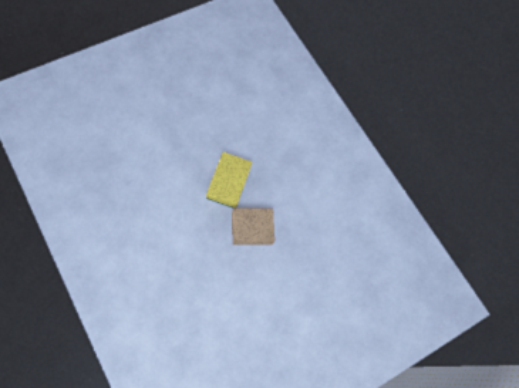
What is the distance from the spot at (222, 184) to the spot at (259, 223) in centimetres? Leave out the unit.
12

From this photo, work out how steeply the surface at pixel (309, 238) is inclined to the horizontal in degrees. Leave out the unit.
0

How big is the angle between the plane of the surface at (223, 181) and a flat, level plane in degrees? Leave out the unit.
0

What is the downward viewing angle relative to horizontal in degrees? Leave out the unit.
68

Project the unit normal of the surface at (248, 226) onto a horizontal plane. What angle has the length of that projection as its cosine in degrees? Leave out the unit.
90

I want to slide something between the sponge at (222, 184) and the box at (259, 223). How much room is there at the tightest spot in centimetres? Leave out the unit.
1

